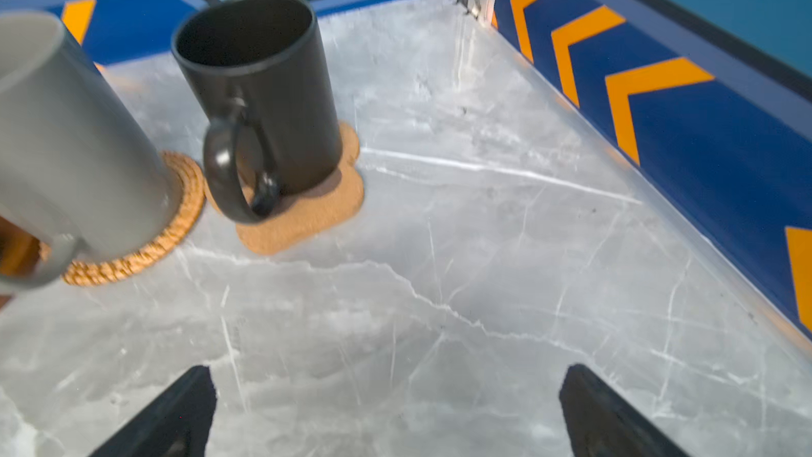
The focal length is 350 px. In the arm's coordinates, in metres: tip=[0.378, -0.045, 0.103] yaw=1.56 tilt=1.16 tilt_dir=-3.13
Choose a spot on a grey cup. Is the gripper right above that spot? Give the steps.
Grey cup: at (28, 128)
Going straight down, the gripper lands at: (400, 429)
Error right in the image: about -0.159 m
Error up in the image: about 0.097 m
Image right, in the arm's axes = (cos(yaw), sin(yaw)) = (cos(1.56), sin(1.56)) = (0.011, 1.000)
Image up, in the arm's axes = (-sin(yaw), cos(yaw)) = (-1.000, 0.011)
Move = error right * image right + error up * image up = -0.159 * (0.011, 1.000) + 0.097 * (-1.000, 0.011) = (-0.099, -0.158) m
Goal = tip + move = (0.378, -0.045) + (-0.099, -0.158) = (0.279, -0.203) m
Distance to move = sqrt((-0.099)^2 + (-0.158)^2) = 0.186 m
Lined up (within 0.02 m)? 0.186 >= 0.02, so no
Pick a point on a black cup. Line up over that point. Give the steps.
Black cup: at (274, 90)
Going straight down, the gripper lands at: (400, 429)
Error right in the image: about -0.060 m
Error up in the image: about 0.133 m
Image right, in the arm's axes = (cos(yaw), sin(yaw)) = (cos(1.56), sin(1.56)) = (0.011, 1.000)
Image up, in the arm's axes = (-sin(yaw), cos(yaw)) = (-1.000, 0.011)
Move = error right * image right + error up * image up = -0.060 * (0.011, 1.000) + 0.133 * (-1.000, 0.011) = (-0.134, -0.059) m
Goal = tip + move = (0.378, -0.045) + (-0.134, -0.059) = (0.244, -0.104) m
Distance to move = sqrt((-0.134)^2 + (-0.059)^2) = 0.146 m
Already lined up (within 0.02 m)? 0.146 >= 0.02, so no
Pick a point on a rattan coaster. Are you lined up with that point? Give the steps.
Rattan coaster: at (162, 240)
Going straight down, the gripper lands at: (400, 429)
Error right in the image: about -0.155 m
Error up in the image: about 0.101 m
Image right, in the arm's axes = (cos(yaw), sin(yaw)) = (cos(1.56), sin(1.56)) = (0.011, 1.000)
Image up, in the arm's axes = (-sin(yaw), cos(yaw)) = (-1.000, 0.011)
Move = error right * image right + error up * image up = -0.155 * (0.011, 1.000) + 0.101 * (-1.000, 0.011) = (-0.103, -0.154) m
Goal = tip + move = (0.378, -0.045) + (-0.103, -0.154) = (0.275, -0.199) m
Distance to move = sqrt((-0.103)^2 + (-0.154)^2) = 0.185 m
Lined up (within 0.02 m)? 0.185 >= 0.02, so no
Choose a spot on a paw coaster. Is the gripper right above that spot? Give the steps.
Paw coaster: at (306, 212)
Going straight down, the gripper lands at: (400, 429)
Error right in the image: about -0.061 m
Error up in the image: about 0.118 m
Image right, in the arm's axes = (cos(yaw), sin(yaw)) = (cos(1.56), sin(1.56)) = (0.011, 1.000)
Image up, in the arm's axes = (-sin(yaw), cos(yaw)) = (-1.000, 0.011)
Move = error right * image right + error up * image up = -0.061 * (0.011, 1.000) + 0.118 * (-1.000, 0.011) = (-0.119, -0.060) m
Goal = tip + move = (0.378, -0.045) + (-0.119, -0.060) = (0.259, -0.105) m
Distance to move = sqrt((-0.119)^2 + (-0.060)^2) = 0.133 m
Lined up (within 0.02 m)? 0.133 >= 0.02, so no
